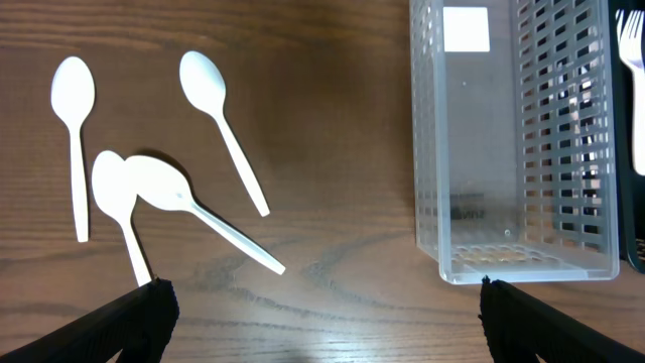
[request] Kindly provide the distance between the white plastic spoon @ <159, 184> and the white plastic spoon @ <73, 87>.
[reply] My estimate is 0.120 meters.
